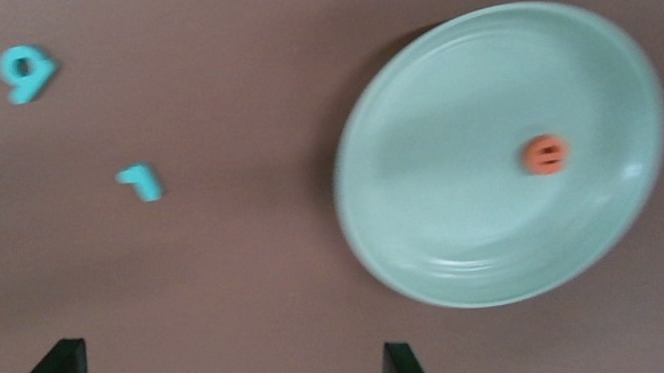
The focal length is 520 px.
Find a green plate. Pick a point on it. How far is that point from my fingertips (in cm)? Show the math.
Where the fingertips would meet: pixel (239, 355), depth ≈ 16.4 cm
Green plate: pixel (446, 215), depth ≈ 34.5 cm
Forward = object depth - fingertip depth = 34.5 - 16.4 = 18.1 cm
Right of the fingertips ≈ 12.7 cm
Down from the fingertips ≈ -2.8 cm
Total distance = √(forward² + right² + down²) = √(18.1² + 12.7² + (-2.8)²) = 22.3 cm
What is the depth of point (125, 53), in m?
0.301
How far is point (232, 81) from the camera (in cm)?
31.0
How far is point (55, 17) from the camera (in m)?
0.292
